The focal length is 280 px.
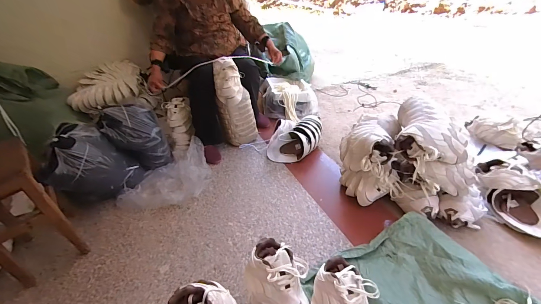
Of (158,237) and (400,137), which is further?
(158,237)

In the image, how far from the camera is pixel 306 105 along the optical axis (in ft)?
5.811

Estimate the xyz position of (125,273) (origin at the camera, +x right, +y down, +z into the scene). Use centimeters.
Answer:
(-50.0, 41.8, 97.3)

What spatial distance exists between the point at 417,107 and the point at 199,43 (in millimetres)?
1154

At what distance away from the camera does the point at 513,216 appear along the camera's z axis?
3.361 feet

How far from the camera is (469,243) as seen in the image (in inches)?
37.92

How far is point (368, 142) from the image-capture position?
100.4cm

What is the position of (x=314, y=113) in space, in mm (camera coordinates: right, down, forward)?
(288, -252, 1809)

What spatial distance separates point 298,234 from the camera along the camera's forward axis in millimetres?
1040

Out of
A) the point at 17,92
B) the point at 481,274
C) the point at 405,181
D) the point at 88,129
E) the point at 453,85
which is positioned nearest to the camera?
the point at 481,274

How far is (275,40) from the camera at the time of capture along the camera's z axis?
2.216 m

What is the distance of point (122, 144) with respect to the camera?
1272 mm

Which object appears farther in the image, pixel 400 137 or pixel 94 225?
pixel 94 225

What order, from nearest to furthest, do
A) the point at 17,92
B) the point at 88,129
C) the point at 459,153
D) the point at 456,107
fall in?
the point at 459,153
the point at 88,129
the point at 17,92
the point at 456,107

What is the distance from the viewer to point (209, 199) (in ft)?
4.100

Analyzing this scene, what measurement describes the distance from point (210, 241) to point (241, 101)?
0.688m

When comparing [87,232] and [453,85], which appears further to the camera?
[453,85]

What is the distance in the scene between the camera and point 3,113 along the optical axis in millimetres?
1412

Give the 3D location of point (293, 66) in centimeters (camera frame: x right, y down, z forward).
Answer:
(16.2, -58.8, 194.4)

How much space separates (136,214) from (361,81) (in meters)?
1.991

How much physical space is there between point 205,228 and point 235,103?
0.606 meters

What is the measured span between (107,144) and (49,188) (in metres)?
0.279

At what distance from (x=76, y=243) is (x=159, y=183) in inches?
15.15
